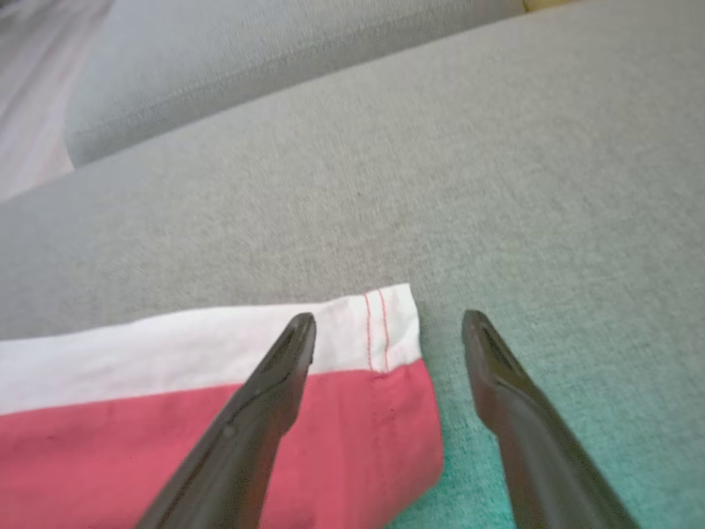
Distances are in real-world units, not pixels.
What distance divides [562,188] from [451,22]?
31.6cm

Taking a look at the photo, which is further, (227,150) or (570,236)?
(227,150)

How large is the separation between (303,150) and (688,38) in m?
0.237

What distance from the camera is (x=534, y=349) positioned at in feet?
0.382

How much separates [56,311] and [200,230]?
0.080m

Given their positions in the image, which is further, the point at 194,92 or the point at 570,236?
the point at 194,92

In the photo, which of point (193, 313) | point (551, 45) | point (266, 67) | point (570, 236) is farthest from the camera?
point (266, 67)

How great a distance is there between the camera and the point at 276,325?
145 millimetres

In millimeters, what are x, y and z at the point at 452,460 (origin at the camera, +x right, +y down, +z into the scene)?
(31, 60, 105)

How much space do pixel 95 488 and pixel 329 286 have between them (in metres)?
0.108

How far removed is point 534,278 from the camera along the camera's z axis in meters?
0.131

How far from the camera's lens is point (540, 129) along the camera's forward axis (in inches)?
6.91

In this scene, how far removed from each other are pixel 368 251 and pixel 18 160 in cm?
154.0

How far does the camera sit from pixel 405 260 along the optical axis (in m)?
0.149

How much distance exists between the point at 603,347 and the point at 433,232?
76mm

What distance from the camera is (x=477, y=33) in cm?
26.1

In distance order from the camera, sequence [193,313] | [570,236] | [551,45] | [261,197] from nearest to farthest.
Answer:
[570,236]
[193,313]
[261,197]
[551,45]

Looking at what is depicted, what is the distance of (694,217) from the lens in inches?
5.10

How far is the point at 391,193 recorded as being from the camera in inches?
6.82

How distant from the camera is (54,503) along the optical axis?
123mm

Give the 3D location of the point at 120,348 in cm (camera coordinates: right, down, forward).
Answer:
(-9.7, 3.5, 15.6)

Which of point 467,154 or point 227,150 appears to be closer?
point 467,154

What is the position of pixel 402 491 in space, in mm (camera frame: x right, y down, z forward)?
(14, 67, 101)
